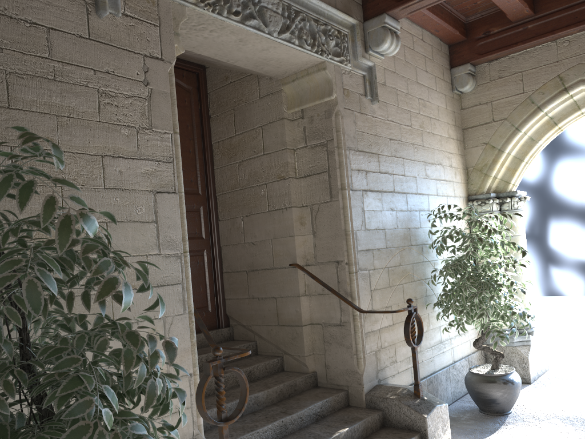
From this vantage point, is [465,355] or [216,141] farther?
[465,355]

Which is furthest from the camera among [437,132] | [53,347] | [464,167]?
[464,167]

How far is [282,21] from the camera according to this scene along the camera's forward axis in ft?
9.57

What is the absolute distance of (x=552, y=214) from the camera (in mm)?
6057

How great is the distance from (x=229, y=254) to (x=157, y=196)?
5.68 ft

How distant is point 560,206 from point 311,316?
4.05m

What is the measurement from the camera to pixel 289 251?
3.49 meters

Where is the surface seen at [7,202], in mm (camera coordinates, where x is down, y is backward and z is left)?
(-139, -1741, 979)

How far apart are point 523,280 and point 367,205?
2131 millimetres

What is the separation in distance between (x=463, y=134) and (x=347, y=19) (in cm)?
197

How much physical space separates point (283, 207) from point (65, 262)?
2.38m

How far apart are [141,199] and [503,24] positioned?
3.79 meters

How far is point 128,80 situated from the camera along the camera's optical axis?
2141 millimetres

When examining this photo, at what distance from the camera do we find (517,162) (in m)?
4.67

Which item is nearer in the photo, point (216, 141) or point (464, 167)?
point (216, 141)

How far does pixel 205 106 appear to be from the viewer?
3.98 meters

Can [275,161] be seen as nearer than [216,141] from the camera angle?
Yes

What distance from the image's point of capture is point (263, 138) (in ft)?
11.9

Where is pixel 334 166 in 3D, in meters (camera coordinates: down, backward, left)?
(-0.50, -3.33, -0.28)

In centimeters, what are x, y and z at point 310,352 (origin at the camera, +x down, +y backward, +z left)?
(75, -348, -12)

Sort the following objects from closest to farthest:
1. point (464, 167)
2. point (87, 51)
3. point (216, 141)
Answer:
point (87, 51) < point (216, 141) < point (464, 167)

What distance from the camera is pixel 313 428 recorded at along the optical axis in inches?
115

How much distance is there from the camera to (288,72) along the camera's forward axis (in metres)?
3.38
